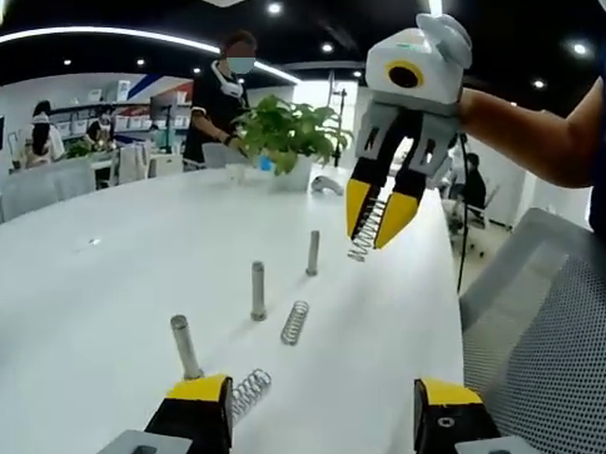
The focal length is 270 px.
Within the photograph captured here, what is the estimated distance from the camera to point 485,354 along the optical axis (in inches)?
8.20

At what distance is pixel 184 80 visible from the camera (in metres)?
4.009

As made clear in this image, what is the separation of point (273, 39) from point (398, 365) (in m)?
4.990

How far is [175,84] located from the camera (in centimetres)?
396.1

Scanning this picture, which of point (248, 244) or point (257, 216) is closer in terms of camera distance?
point (248, 244)

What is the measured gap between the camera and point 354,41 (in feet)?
11.740

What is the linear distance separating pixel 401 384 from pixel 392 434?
0.050 metres

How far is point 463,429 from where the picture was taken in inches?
2.08

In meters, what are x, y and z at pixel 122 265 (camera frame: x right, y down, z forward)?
(-0.264, 0.047, 0.317)

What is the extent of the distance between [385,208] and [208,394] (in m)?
0.182

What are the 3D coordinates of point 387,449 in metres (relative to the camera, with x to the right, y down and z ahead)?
(0.051, 0.142, 0.119)

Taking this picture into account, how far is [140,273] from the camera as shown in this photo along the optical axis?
0.304m

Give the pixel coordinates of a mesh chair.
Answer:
(585,348)

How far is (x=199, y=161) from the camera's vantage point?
4.804ft

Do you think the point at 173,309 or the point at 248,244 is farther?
the point at 248,244

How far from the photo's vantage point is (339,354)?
0.208 meters

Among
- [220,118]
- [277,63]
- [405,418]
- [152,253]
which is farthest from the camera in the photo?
[277,63]

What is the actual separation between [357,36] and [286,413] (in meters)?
4.691
